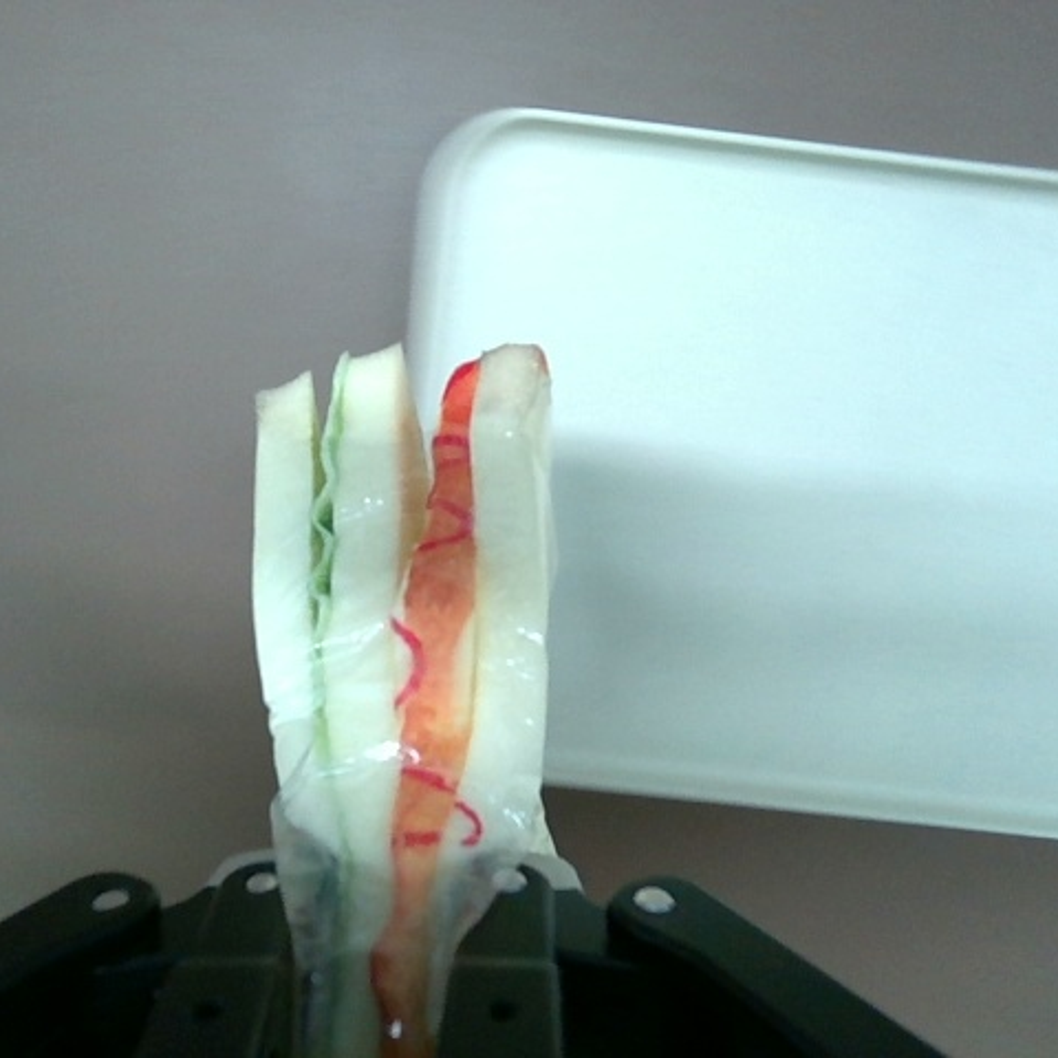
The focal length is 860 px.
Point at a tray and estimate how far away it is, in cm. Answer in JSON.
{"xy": [825, 463], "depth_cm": 34.1}
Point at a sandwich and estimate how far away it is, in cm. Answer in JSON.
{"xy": [406, 662], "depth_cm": 11.8}
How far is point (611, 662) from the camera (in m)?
0.366
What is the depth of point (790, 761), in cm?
37.7
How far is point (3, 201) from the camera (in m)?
0.324
